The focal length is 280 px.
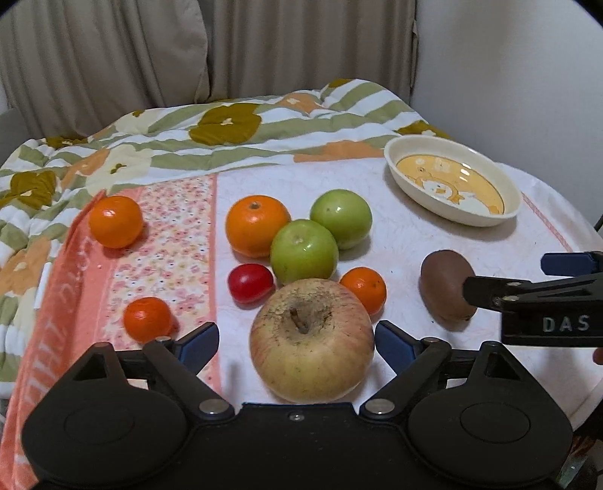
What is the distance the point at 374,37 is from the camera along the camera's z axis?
104.5cm

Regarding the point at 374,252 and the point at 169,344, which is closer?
the point at 169,344

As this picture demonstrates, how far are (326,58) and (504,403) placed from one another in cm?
149.2

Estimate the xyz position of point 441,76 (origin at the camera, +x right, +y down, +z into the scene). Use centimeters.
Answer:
(67.7, -87.3, 98.3)

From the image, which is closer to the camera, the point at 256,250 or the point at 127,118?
the point at 256,250

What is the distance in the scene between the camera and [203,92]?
1.021m

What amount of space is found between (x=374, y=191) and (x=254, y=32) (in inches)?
46.13

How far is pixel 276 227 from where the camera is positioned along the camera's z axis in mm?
232

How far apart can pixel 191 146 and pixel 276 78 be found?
678 millimetres

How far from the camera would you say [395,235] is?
0.273 meters

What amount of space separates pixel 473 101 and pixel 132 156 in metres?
1.322

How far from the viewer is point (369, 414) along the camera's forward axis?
0.195 feet

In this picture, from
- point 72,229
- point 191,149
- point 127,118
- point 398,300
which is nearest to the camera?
point 398,300

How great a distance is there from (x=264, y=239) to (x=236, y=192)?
0.122 m

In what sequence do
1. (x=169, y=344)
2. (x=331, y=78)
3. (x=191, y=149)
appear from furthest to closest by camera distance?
1. (x=331, y=78)
2. (x=191, y=149)
3. (x=169, y=344)

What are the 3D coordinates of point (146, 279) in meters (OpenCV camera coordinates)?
(-0.141, 0.016, 0.237)

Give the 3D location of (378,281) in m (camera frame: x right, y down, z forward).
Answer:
(0.059, 0.015, 0.200)

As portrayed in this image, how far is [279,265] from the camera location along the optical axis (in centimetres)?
20.6

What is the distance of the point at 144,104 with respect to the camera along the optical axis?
103.9 cm

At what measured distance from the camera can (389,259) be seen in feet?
0.826

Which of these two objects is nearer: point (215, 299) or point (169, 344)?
point (169, 344)

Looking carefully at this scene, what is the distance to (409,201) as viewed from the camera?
31.3 cm

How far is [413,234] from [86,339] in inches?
13.10
